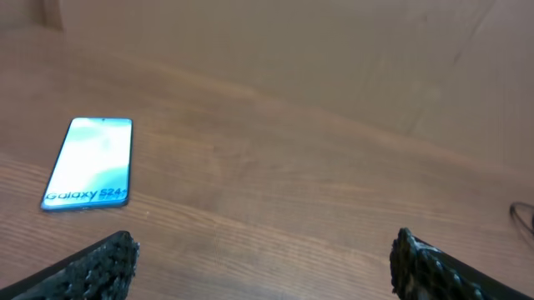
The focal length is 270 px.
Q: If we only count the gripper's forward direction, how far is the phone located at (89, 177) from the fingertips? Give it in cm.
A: 17.7 centimeters.
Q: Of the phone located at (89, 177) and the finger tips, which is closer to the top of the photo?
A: The phone located at (89, 177).
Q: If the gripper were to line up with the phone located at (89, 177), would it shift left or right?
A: Left.
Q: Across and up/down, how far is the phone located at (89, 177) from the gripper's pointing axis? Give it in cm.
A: 19.2 centimeters left, 8.3 centimeters down.
